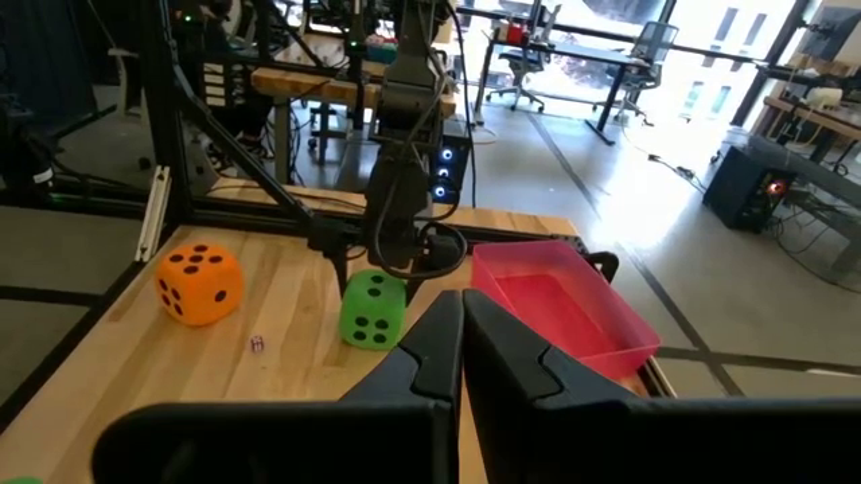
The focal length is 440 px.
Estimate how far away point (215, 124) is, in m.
0.666
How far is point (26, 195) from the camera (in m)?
0.745
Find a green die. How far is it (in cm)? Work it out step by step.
Pixel: (374, 295)
Opposite edges: (341, 304), (404, 315)
Apparent size = √((404 − 341)² + (315 − 304)²) = 64 px
Physical size ≈ 8.1 cm
Distance = focal length × physical size ÷ apparent size = 440 × 8.1 ÷ 64 = 55.7 cm
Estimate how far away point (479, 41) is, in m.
4.440
